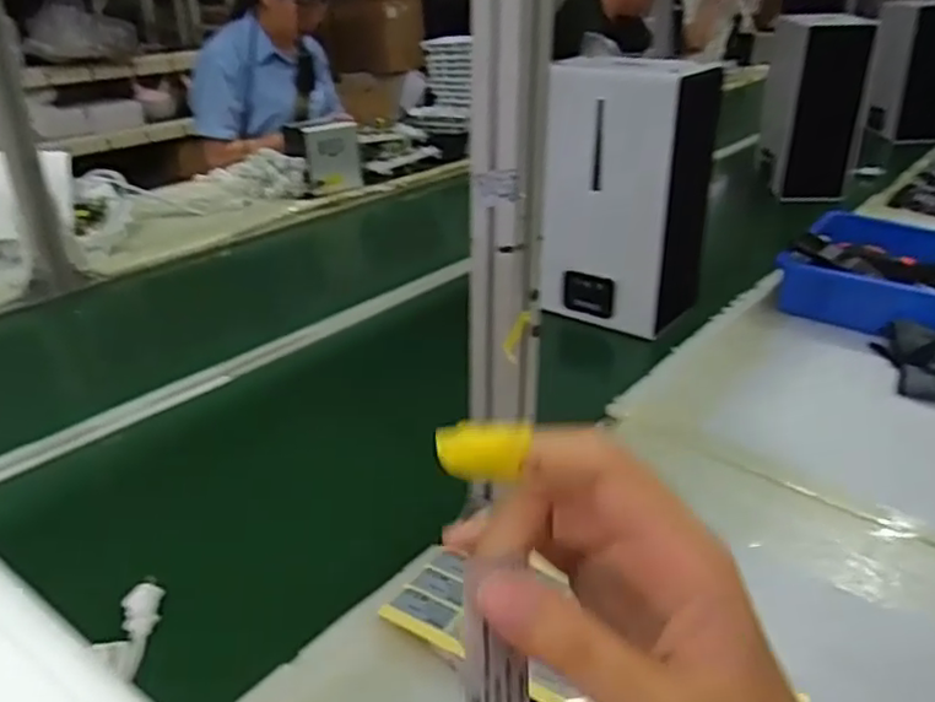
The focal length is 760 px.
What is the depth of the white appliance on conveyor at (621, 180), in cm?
104.2
